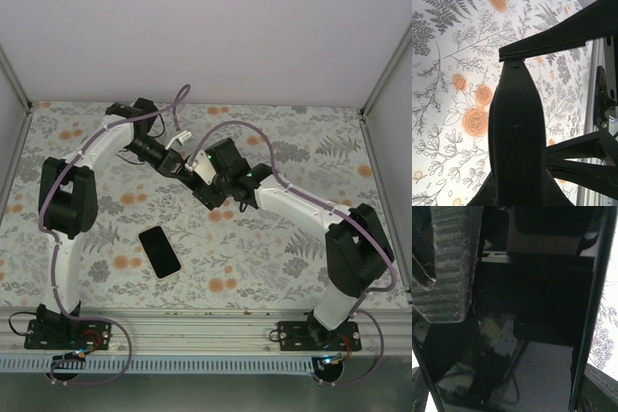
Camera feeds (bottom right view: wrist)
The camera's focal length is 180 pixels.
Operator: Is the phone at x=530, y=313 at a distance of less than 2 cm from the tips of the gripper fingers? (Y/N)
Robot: N
